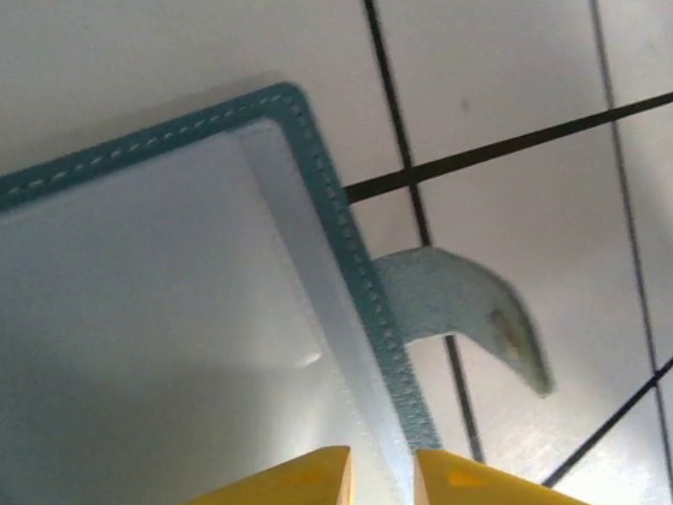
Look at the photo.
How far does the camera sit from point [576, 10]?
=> approx. 17.6 cm
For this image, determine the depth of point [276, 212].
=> approx. 10.4 cm
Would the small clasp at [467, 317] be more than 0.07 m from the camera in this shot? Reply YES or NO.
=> YES
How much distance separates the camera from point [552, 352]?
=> approx. 16.4 cm
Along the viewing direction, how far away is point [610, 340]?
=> approx. 18.3 cm
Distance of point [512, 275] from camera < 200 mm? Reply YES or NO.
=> YES
